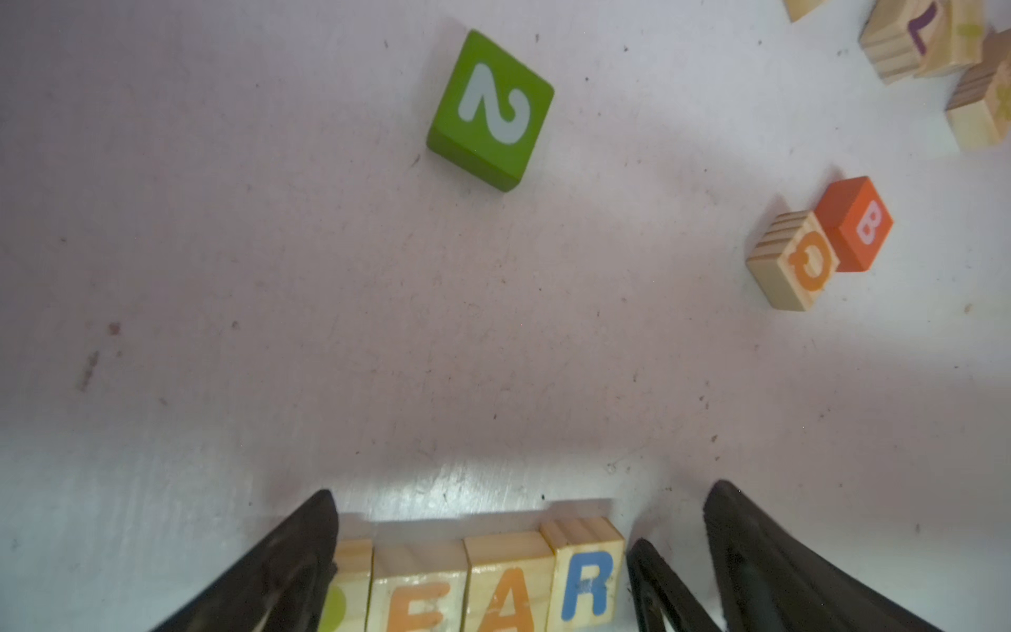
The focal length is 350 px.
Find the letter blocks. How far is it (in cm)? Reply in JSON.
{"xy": [437, 558], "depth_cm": 11.4}
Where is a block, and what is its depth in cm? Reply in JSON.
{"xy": [505, 558], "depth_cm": 11.7}
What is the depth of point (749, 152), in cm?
15.5
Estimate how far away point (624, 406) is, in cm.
14.3
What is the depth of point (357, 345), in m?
0.109
